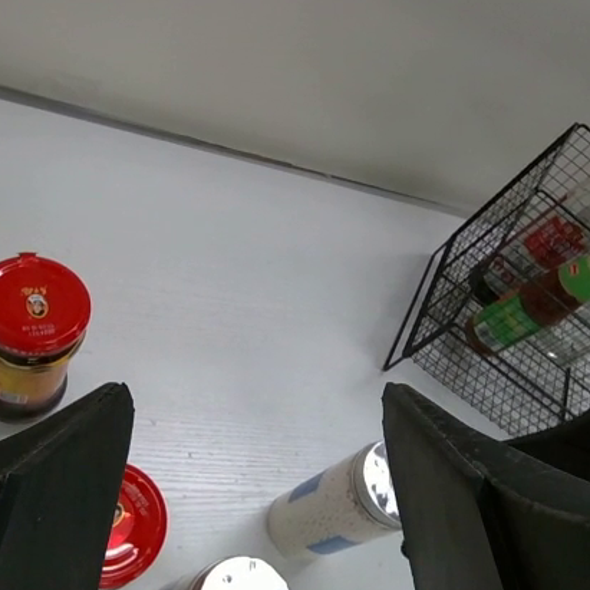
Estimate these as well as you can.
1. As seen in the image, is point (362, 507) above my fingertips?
No
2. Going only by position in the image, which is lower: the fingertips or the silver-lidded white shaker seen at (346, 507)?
The silver-lidded white shaker seen at (346, 507)
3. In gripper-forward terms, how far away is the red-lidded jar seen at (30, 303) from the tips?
13.7 cm
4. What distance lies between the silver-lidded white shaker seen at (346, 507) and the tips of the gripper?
24.3 cm
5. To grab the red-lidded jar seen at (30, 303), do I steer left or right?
Left
